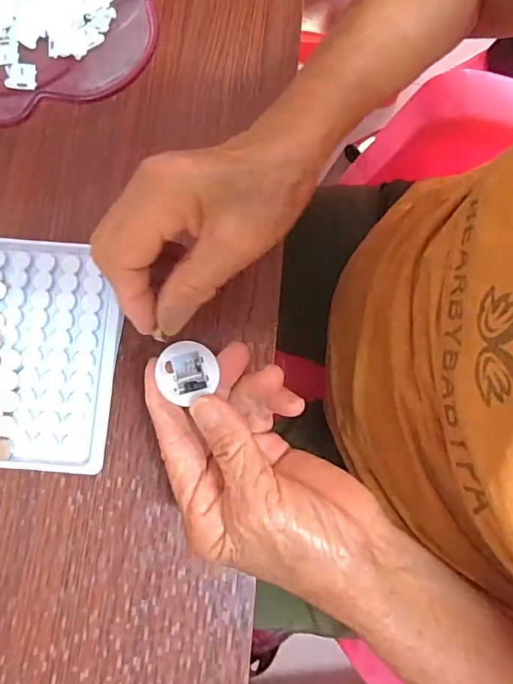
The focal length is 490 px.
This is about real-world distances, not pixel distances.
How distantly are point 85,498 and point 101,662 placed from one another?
0.08 m

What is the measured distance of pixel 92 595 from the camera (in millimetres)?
294

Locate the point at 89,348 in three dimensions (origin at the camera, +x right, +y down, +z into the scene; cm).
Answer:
(-10.1, 0.1, 28.0)

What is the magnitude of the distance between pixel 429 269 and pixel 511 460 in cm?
12.6

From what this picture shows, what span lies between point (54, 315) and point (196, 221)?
127 mm

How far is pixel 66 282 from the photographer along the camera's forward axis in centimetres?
28.0

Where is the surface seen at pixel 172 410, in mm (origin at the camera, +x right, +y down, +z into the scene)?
(-45, 31, 253)

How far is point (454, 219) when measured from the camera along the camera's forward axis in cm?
31.1

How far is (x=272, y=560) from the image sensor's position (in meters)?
0.23

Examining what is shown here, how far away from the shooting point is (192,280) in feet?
0.72

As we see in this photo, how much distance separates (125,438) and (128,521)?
47mm

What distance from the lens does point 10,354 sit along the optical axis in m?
0.27

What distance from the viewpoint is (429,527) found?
13.94 inches

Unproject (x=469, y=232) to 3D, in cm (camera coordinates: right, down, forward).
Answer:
(11.7, -6.7, 29.2)

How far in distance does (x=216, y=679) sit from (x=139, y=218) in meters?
0.26

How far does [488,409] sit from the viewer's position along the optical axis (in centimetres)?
26.4

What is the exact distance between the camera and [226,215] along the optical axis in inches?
8.04
